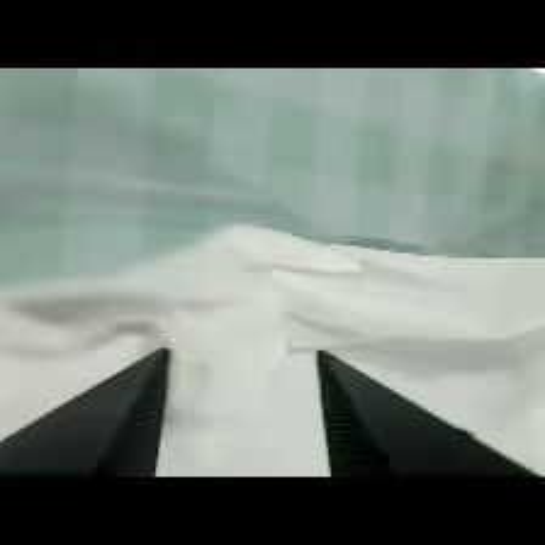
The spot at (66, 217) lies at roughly 278 mm from the camera.
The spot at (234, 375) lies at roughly 348 mm from the camera.
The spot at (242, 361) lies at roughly 350 mm from the camera.
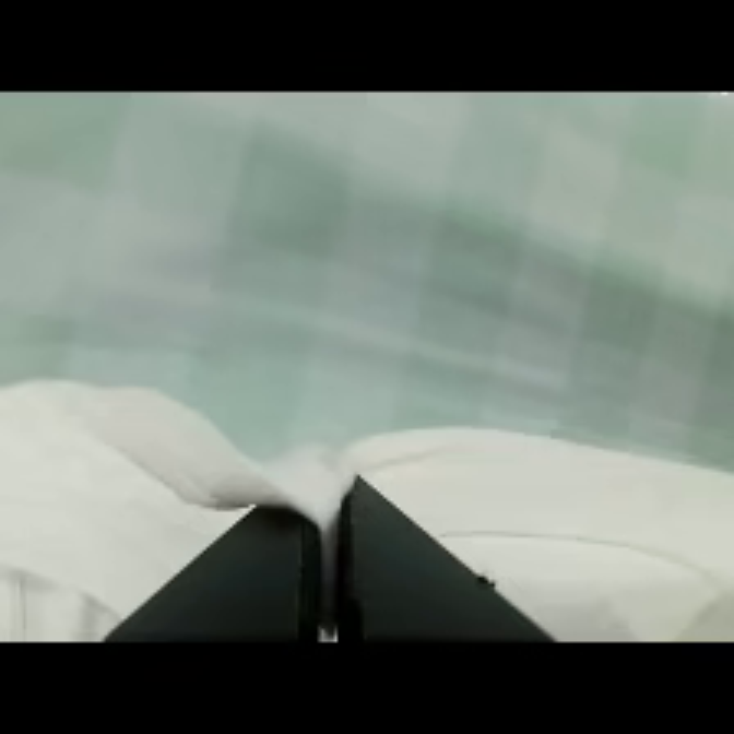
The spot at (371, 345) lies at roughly 288 mm from the camera.
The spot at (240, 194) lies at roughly 260 mm from the camera.
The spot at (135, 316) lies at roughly 249 mm from the camera.
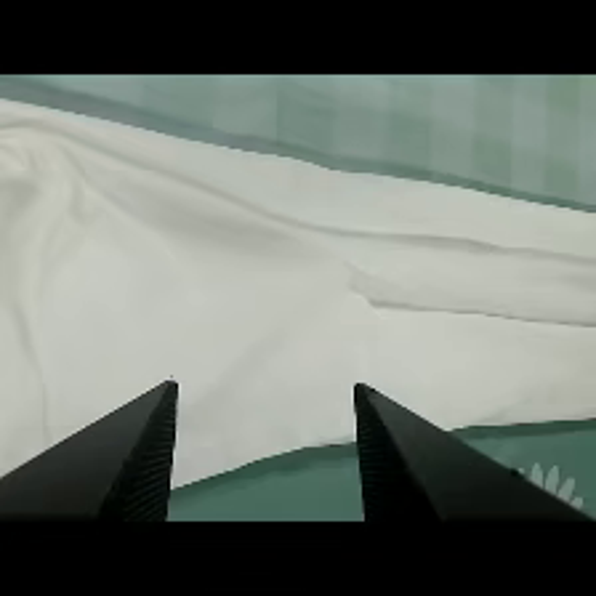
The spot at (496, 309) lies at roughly 447 mm from the camera.
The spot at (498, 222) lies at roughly 450 mm from the camera.
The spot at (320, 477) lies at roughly 366 mm from the camera.
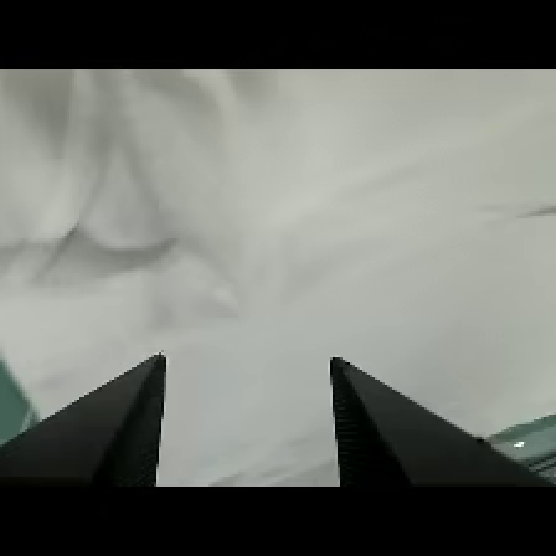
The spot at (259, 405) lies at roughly 279 mm from the camera.
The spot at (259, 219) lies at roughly 214 mm from the camera.
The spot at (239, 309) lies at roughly 236 mm from the camera.
